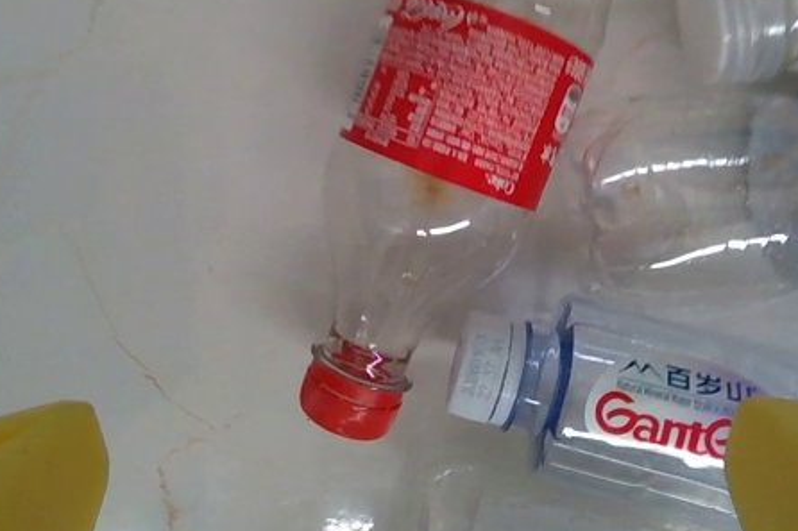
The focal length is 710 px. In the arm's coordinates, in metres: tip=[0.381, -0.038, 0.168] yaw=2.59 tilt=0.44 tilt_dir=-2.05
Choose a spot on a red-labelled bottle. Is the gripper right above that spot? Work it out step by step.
Red-labelled bottle: pixel (466, 95)
Spot straight below the gripper: (428, 296)
Offset right in the image ≈ 0.011 m
Offset up in the image ≈ 0.055 m
Image right, in the arm's axes = (cos(yaw), sin(yaw)) = (cos(2.59), sin(2.59)) = (-0.852, 0.524)
Image up, in the arm's axes = (-sin(yaw), cos(yaw)) = (-0.524, -0.852)
Move = offset right × image right + offset up × image up = 0.011 × (-0.852, 0.524) + 0.055 × (-0.524, -0.852) = (-0.038, -0.041) m
Target = tip + move = (0.381, -0.038) + (-0.038, -0.041) = (0.343, -0.079) m
Length of the move = √((-0.038)² + (-0.041)²) = 0.056 m
Lined up (within 0.02 m)? 0.056 ≥ 0.02, so no
